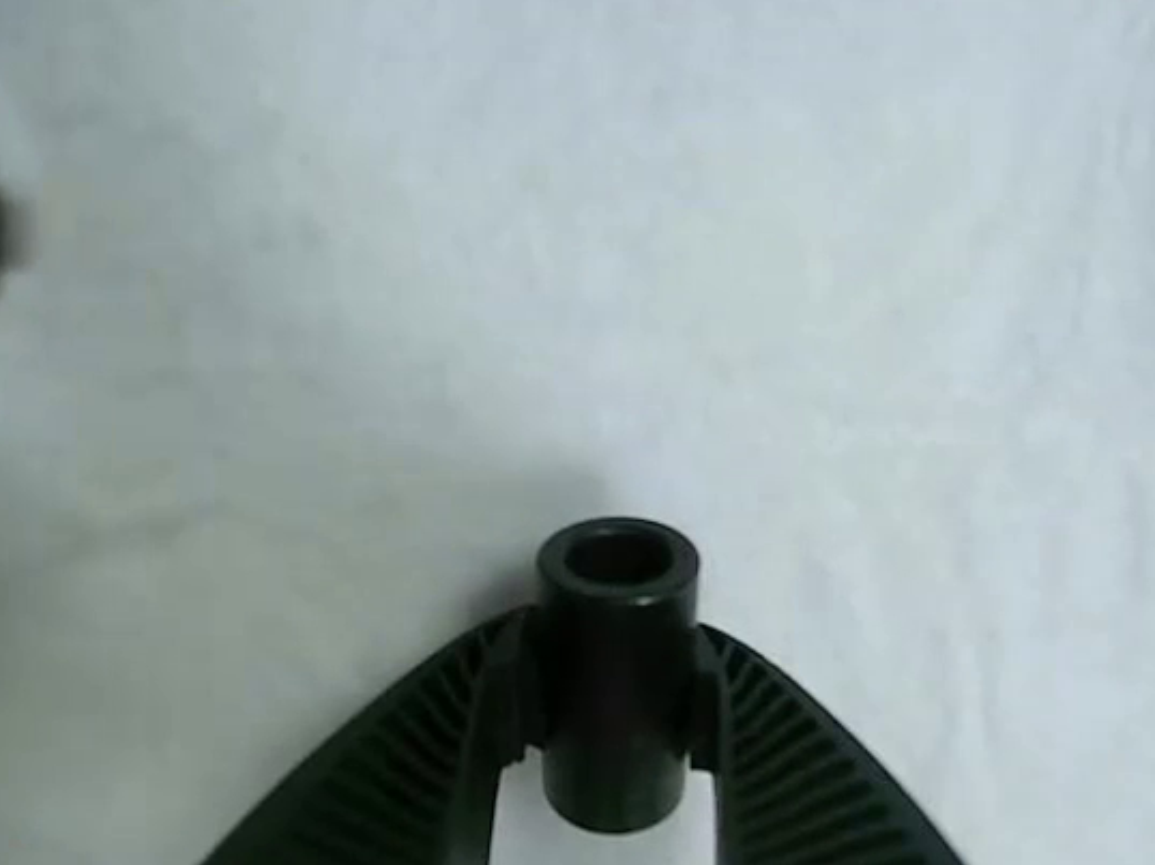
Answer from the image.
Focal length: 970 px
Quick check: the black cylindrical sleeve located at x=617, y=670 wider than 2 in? nope
